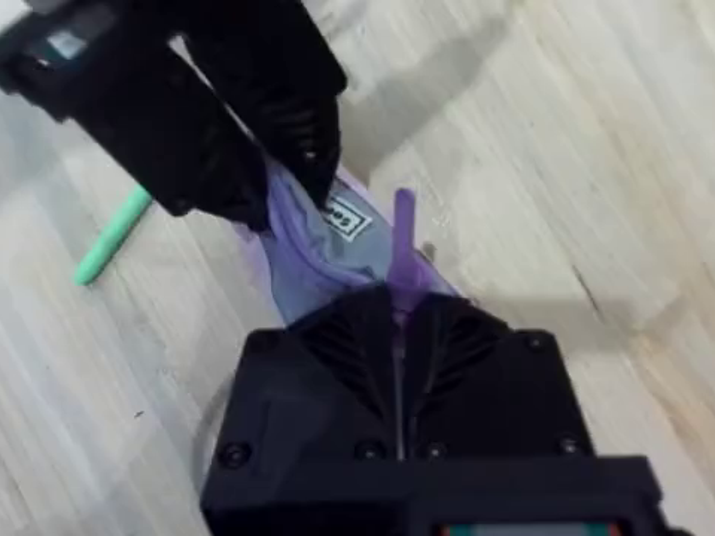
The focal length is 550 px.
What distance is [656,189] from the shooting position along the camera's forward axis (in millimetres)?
306

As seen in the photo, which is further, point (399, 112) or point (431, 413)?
point (399, 112)

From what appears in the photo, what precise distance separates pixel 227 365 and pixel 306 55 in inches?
7.35

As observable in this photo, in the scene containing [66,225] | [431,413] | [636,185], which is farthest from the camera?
[66,225]

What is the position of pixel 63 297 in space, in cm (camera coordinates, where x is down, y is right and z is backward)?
(1.7, -17.1, -33.1)

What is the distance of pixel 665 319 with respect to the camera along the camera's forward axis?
0.303m

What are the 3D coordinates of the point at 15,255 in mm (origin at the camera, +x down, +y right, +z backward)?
(-8, -200, -335)

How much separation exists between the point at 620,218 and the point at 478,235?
0.083 meters

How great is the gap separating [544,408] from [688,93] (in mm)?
274

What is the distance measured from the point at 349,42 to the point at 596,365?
0.783 ft

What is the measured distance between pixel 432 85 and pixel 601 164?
109 mm

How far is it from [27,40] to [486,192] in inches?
9.00

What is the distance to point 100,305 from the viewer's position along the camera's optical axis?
1.081 feet

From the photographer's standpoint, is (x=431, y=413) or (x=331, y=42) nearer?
(x=431, y=413)

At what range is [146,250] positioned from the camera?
32.9 centimetres

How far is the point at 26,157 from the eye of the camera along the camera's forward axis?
1.105 ft

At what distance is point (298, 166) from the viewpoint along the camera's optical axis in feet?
0.781

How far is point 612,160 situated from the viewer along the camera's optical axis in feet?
1.014

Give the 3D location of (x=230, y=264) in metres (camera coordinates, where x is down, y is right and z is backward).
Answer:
(-0.002, -0.074, -0.324)

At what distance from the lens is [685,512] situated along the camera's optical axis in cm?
29.7

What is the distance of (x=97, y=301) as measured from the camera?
330 mm

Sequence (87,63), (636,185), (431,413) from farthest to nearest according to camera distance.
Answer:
(636,185)
(87,63)
(431,413)

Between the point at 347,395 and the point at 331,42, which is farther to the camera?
the point at 331,42
